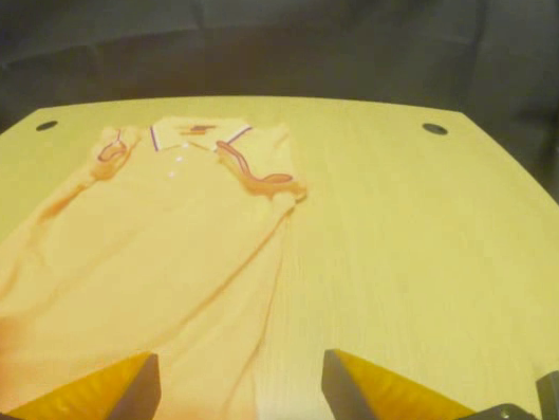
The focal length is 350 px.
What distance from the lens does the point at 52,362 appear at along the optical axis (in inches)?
7.84

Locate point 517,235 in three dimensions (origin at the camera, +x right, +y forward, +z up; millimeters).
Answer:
(307, 352, -34)

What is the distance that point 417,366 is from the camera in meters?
0.225

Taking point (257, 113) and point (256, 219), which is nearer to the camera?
point (256, 219)

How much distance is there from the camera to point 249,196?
1.301 ft

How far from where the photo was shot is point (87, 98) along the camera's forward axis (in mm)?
732

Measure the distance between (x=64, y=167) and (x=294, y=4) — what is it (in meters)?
0.595

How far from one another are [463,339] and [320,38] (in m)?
0.694

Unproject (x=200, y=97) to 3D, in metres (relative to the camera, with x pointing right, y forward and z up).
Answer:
(-0.173, 0.709, 0.289)

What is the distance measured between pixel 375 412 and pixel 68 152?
1.934 feet

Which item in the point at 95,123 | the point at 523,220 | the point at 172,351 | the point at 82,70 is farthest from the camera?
the point at 82,70

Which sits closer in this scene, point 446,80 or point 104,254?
point 104,254

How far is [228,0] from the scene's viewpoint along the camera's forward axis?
1.978ft

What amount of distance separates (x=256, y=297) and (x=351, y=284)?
87 millimetres

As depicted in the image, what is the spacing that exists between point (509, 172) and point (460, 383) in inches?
16.80

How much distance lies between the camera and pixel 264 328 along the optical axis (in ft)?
0.833

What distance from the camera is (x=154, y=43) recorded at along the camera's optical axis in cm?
66.0

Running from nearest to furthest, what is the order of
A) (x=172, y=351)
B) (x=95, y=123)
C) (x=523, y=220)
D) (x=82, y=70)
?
(x=172, y=351) < (x=523, y=220) < (x=95, y=123) < (x=82, y=70)

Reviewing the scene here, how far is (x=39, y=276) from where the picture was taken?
26.9 centimetres

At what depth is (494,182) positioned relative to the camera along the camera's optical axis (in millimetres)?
448

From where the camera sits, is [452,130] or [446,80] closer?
[452,130]

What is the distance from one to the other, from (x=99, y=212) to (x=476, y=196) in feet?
1.615

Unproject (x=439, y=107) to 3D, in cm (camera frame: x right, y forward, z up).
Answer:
(40.3, 73.8, 28.5)
